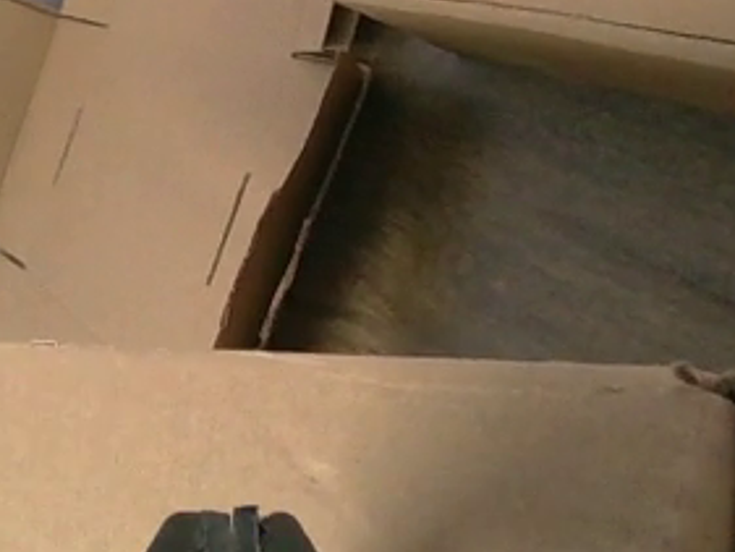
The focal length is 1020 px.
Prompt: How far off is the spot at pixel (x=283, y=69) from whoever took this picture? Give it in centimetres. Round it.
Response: 50 centimetres from the camera.

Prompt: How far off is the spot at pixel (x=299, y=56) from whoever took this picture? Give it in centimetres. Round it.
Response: 49 centimetres from the camera.

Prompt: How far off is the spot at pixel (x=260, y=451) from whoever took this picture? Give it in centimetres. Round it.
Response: 13 centimetres from the camera.

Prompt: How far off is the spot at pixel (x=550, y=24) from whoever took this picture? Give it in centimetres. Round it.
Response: 29 centimetres from the camera.

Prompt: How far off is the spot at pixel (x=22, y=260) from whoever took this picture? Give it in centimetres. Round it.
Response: 71 centimetres from the camera.

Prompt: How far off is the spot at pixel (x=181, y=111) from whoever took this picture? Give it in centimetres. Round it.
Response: 57 centimetres from the camera.

